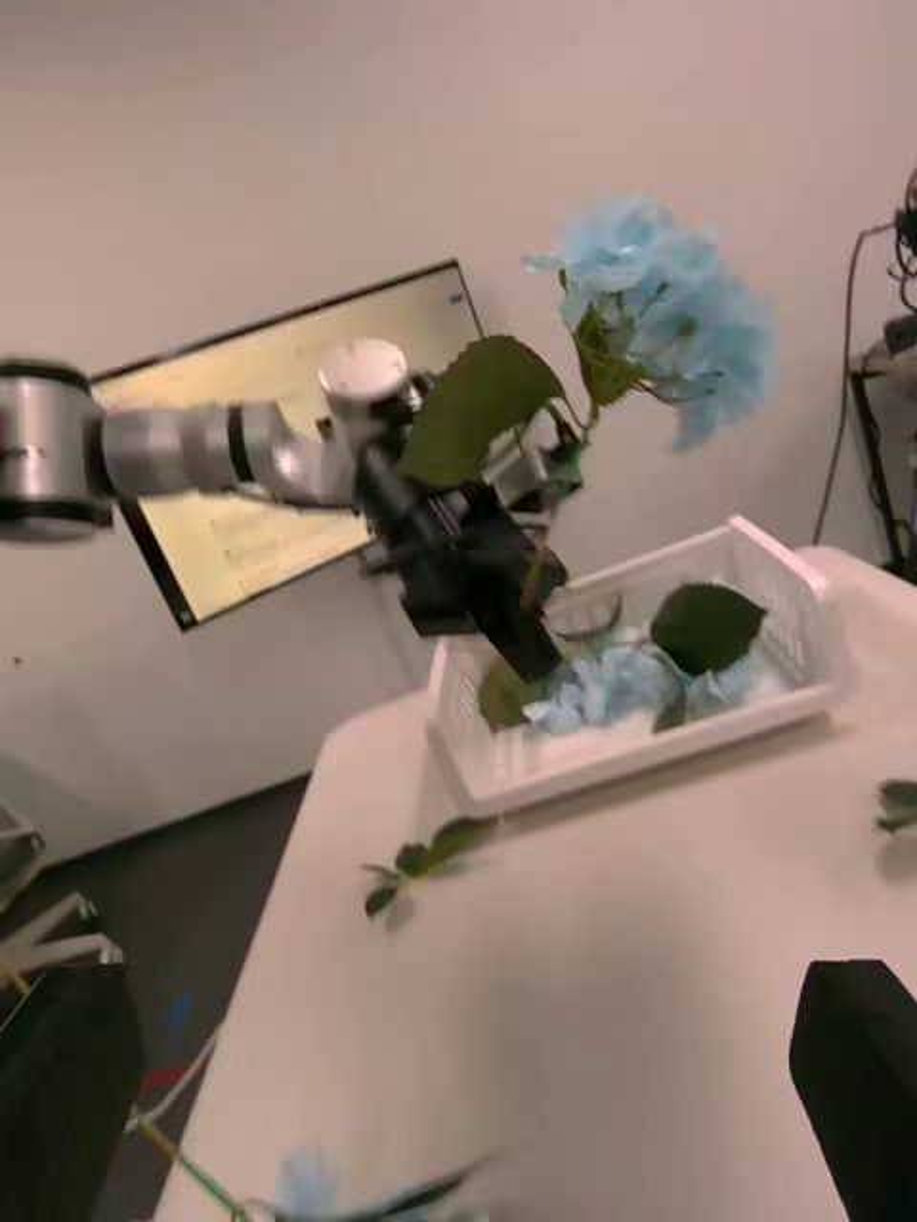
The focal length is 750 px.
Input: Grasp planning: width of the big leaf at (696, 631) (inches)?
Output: 3.7 inches
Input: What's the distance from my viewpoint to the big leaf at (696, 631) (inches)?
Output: 28.6 inches
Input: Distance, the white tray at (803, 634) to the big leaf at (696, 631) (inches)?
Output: 3.7 inches
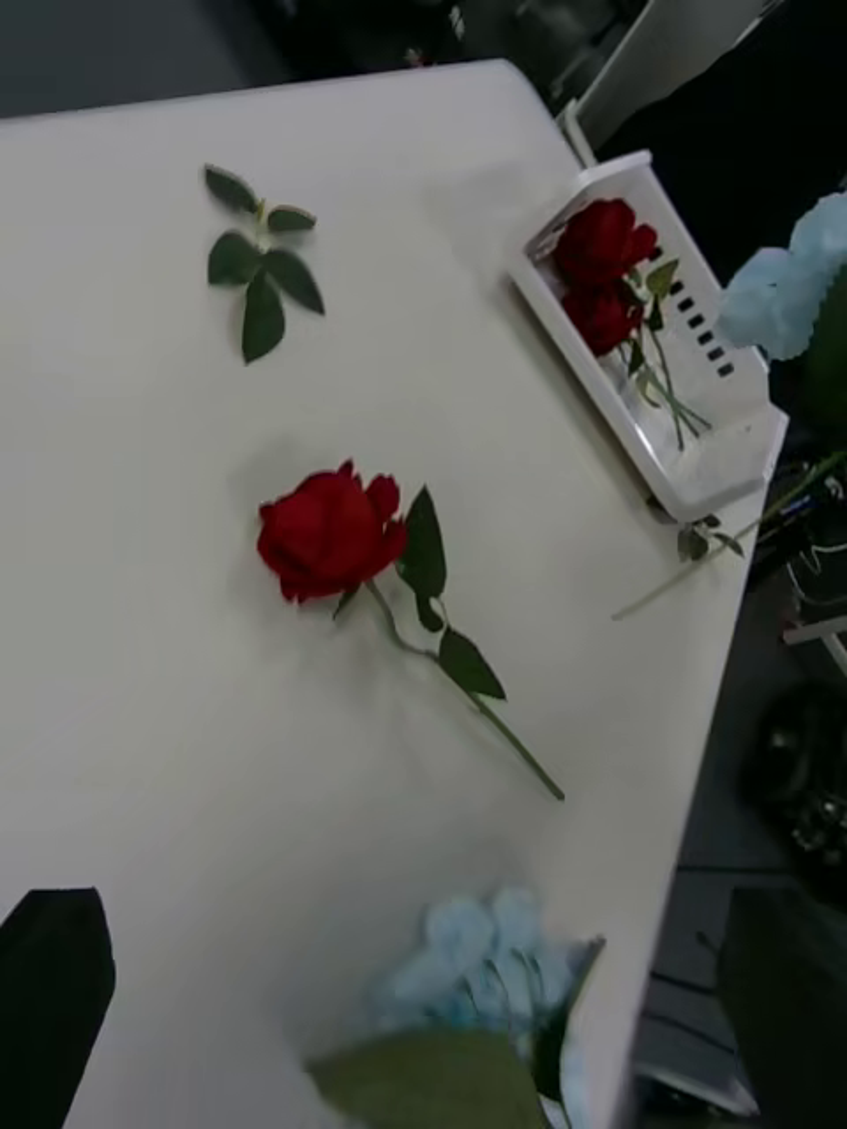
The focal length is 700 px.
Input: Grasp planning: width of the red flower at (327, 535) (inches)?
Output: 3.6 inches
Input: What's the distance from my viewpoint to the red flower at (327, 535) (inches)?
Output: 15.6 inches
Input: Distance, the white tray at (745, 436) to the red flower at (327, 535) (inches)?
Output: 25.6 inches
